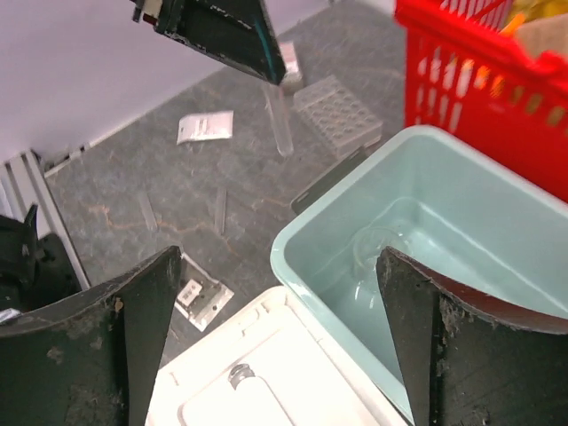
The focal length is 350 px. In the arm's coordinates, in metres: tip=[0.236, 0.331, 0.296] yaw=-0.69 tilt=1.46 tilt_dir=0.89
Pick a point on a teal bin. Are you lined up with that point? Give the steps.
Teal bin: at (477, 224)
Where the gripper would land, going straight down: (315, 366)
Gap right in the image: about 0.183 m
Gap up in the image: about 0.120 m
Image right, in the arm's axes = (cos(yaw), sin(yaw)) = (cos(-0.69), sin(-0.69)) = (0.771, -0.637)
Image up, in the arm's axes = (-sin(yaw), cos(yaw)) = (0.637, 0.771)
Move = gap right * image right + gap up * image up = 0.183 * (0.771, -0.637) + 0.120 * (0.637, 0.771) = (0.218, -0.024) m
Target = tip + move = (0.236, 0.331) + (0.218, -0.024) = (0.454, 0.307) m
Distance to move = sqrt(0.218^2 + (-0.024)^2) = 0.219 m
Lined up (within 0.02 m)? 0.219 >= 0.02, so no
